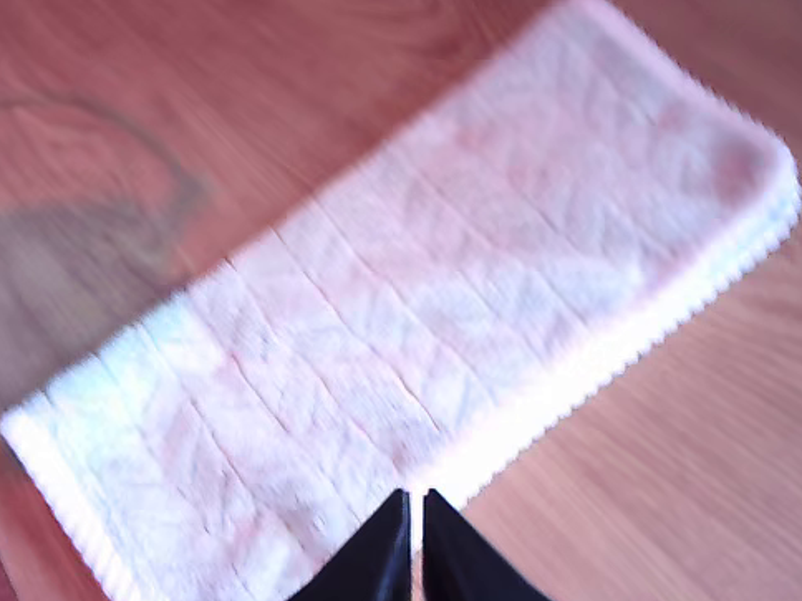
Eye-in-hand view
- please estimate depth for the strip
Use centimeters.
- approximately 26.9 cm
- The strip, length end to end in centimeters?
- approximately 27.9 cm
